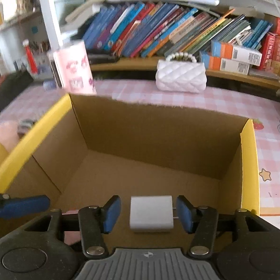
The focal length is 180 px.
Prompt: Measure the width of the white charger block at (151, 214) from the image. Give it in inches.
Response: 2.0in

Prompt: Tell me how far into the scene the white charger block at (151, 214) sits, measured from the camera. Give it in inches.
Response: 7.9in

